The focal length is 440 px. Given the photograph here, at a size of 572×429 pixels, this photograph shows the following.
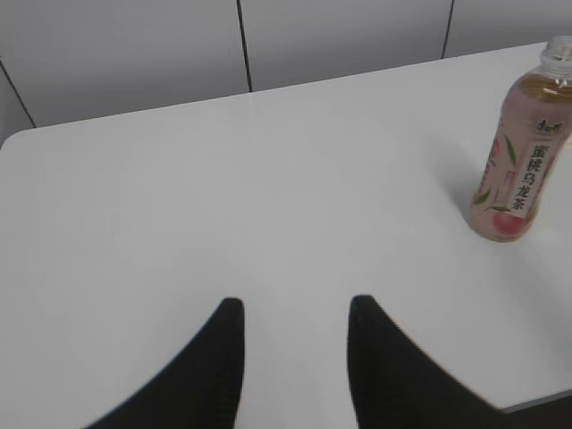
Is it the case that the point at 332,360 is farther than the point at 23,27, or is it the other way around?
the point at 23,27

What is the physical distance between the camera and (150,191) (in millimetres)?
554

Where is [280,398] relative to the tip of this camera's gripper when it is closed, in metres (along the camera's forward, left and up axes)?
(0.244, 0.008, -0.128)

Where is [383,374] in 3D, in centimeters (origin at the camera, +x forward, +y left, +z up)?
(8.5, -1.9, -3.4)

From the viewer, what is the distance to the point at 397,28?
32.41 inches

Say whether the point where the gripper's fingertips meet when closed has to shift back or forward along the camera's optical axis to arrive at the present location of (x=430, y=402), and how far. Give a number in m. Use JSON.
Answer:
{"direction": "back", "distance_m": 0.048}

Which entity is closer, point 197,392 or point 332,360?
point 197,392

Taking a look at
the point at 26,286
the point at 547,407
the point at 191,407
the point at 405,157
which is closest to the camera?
the point at 191,407

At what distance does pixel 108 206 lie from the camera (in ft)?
1.766

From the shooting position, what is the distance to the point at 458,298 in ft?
1.385

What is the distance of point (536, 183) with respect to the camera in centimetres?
41.1

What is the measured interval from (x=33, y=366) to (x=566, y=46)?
1.733 feet

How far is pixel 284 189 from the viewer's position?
545 millimetres

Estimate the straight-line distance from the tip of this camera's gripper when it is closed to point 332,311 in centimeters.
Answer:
31.0

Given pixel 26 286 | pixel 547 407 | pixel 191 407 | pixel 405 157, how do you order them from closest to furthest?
1. pixel 191 407
2. pixel 547 407
3. pixel 26 286
4. pixel 405 157

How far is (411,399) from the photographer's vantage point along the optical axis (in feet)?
0.240

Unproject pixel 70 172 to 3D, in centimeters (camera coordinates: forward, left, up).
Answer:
(59.0, 28.7, 3.6)

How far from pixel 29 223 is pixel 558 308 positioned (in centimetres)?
57.1

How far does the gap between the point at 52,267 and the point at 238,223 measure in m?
0.203

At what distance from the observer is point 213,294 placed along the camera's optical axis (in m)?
0.440

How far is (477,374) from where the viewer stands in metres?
0.369

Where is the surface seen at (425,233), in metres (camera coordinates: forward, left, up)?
(0.481, -0.153, -0.037)

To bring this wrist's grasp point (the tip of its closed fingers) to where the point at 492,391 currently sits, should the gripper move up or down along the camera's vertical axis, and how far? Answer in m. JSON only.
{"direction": "down", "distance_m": 0.119}

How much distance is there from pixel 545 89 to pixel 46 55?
0.710m

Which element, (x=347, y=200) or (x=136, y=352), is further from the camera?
(x=347, y=200)

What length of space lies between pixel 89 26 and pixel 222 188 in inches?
14.74

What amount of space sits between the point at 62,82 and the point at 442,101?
622 mm
